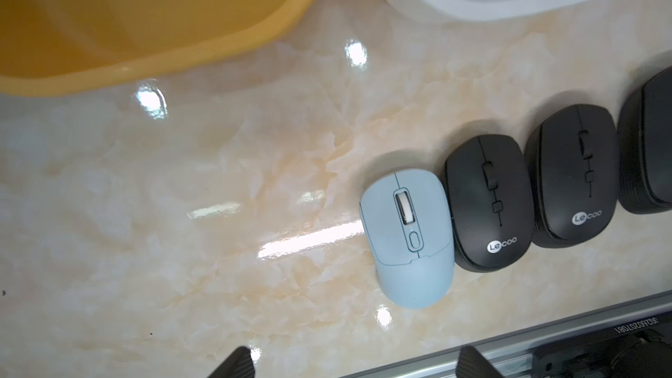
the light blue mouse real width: 5.4 centimeters
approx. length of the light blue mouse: 9.3 centimeters
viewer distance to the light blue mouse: 16.7 centimeters
